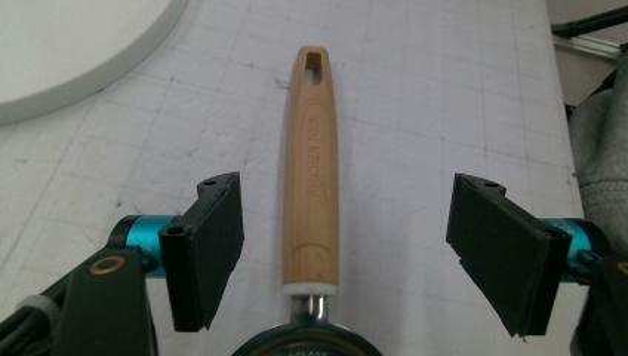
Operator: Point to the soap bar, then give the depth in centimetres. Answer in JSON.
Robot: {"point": null, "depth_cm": null}
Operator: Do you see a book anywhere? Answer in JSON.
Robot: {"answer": false}
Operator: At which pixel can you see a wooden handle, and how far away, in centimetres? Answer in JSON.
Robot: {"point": [311, 184], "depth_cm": 12.9}
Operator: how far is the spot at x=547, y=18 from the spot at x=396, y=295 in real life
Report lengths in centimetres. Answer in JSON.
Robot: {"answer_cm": 21.8}
